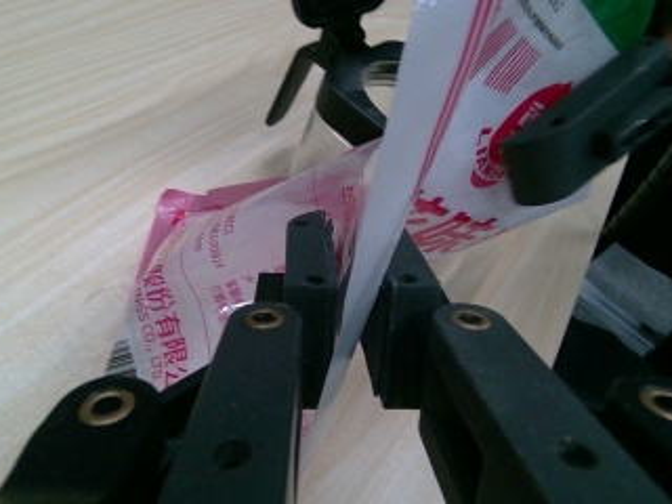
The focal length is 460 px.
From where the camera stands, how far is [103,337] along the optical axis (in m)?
0.174

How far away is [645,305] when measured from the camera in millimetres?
1392

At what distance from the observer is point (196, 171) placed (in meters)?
0.239

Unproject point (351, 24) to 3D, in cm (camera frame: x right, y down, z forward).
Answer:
(0.7, -9.9, 19.9)

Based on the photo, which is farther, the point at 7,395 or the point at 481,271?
the point at 481,271

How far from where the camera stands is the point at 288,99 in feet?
0.768

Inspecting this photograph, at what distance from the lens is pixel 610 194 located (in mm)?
377

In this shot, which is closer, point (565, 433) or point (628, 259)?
point (565, 433)

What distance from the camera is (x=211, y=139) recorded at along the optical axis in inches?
10.10

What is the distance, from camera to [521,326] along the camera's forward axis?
25.6 centimetres

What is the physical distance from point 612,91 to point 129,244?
0.185 m

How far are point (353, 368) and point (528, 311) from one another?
118 millimetres

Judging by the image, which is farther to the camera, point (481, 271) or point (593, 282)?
point (593, 282)

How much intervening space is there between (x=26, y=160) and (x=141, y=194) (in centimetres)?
5.4

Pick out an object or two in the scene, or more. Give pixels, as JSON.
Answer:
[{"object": "packet", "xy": [454, 135]}, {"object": "clear jar", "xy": [339, 116]}]

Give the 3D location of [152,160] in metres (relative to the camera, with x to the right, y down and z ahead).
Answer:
(-0.096, -0.048, 0.233)

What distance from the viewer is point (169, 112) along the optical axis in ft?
0.845

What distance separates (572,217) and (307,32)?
0.248 meters
